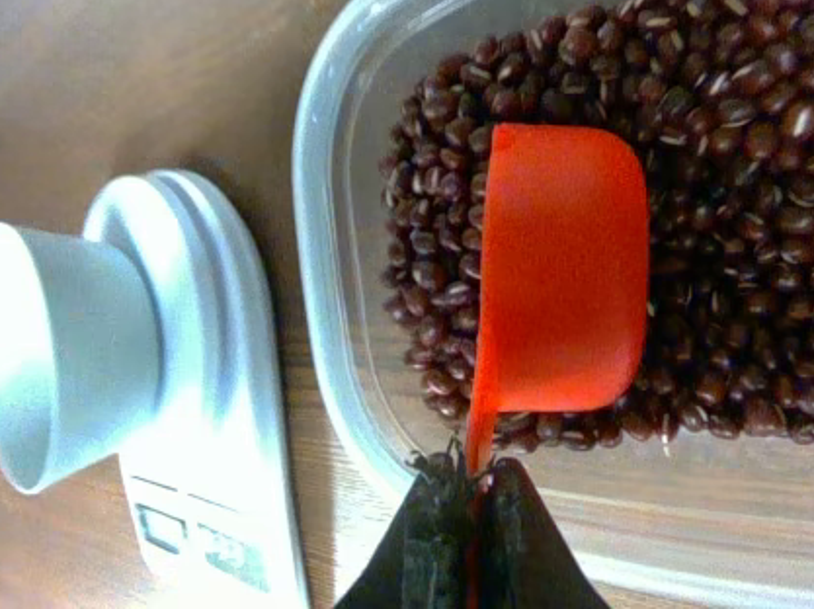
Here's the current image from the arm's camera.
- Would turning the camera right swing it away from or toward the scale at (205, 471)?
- Away from
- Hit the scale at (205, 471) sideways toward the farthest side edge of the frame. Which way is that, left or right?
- Right
